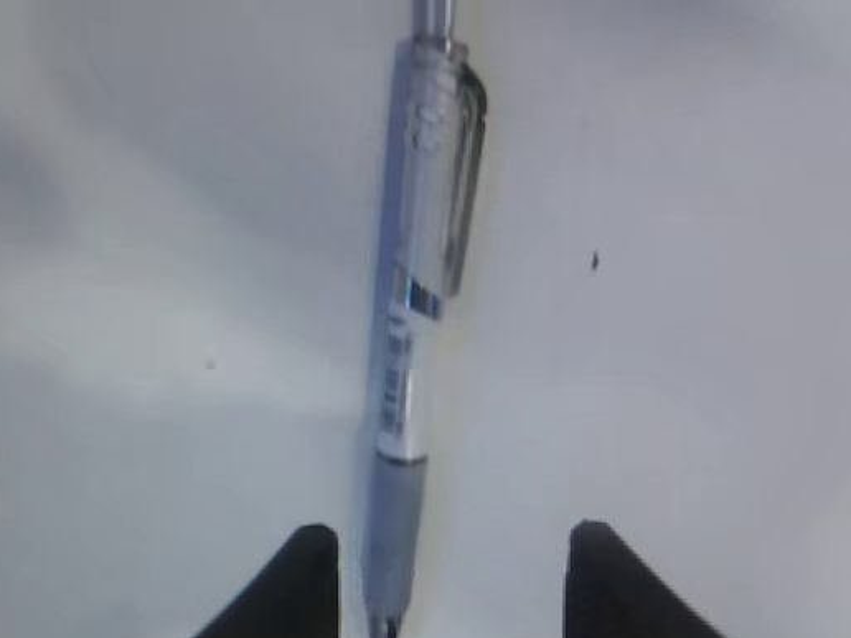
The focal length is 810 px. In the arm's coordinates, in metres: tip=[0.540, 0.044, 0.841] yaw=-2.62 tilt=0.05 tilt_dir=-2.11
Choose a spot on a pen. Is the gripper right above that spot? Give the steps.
Pen: pixel (408, 347)
Where the gripper would land: (438, 419)
Gap right in the image ≈ -0.007 m
Gap up in the image ≈ 0.018 m
Image right, in the arm's axes = (cos(yaw), sin(yaw)) = (cos(-2.62), sin(-2.62)) = (-0.867, -0.498)
Image up, in the arm's axes = (-sin(yaw), cos(yaw)) = (0.498, -0.867)
Move = gap right × image right + gap up × image up = -0.007 × (-0.867, -0.498) + 0.018 × (0.498, -0.867) = (0.015, -0.012) m
Target = tip + move = (0.540, 0.044) + (0.015, -0.012) = (0.555, 0.032) m
Distance to move = √(0.015² + (-0.012)²) = 0.019 m
Lined up (within 0.02 m)? 0.019 < 0.02, so yes
